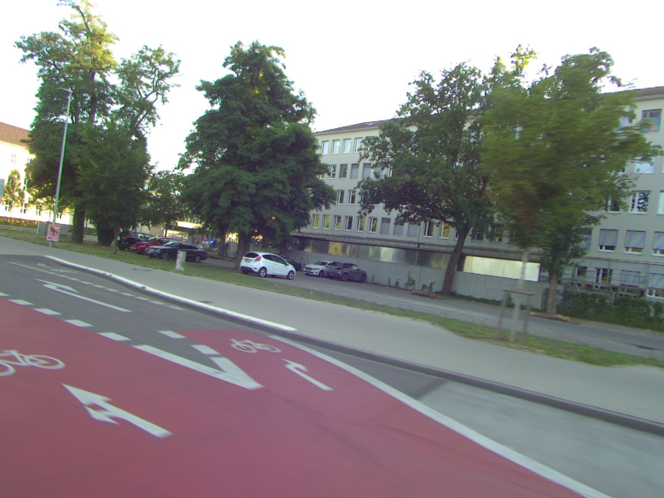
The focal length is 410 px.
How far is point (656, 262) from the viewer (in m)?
33.5

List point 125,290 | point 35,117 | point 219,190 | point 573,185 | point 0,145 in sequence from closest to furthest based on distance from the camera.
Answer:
point 573,185, point 125,290, point 219,190, point 35,117, point 0,145

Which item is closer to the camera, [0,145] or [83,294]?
[83,294]

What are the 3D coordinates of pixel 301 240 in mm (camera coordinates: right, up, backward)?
(-3426, 879, -45630)

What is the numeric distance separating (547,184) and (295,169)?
57.2 ft

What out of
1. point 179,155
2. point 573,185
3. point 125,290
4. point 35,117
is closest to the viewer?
point 573,185

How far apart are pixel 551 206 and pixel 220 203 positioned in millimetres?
18216

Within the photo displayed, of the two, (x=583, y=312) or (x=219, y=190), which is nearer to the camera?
(x=219, y=190)

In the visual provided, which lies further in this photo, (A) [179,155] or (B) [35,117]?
(A) [179,155]

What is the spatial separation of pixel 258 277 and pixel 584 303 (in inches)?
853

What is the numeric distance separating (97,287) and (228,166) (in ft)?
55.1

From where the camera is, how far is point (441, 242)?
4435 centimetres

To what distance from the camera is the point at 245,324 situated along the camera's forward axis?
902 cm

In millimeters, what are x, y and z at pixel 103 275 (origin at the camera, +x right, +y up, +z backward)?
(-8146, -904, -14233)

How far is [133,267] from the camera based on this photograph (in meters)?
17.5

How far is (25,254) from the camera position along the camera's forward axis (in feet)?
55.8

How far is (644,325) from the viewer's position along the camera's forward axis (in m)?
26.0

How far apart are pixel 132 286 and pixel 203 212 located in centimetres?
1296

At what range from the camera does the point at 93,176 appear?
23.5 metres

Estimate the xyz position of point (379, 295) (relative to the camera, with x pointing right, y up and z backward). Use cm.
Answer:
(279, -268, -2443)

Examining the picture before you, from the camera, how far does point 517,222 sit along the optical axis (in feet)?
35.0

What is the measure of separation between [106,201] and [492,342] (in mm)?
23328

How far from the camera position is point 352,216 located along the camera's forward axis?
2030 inches
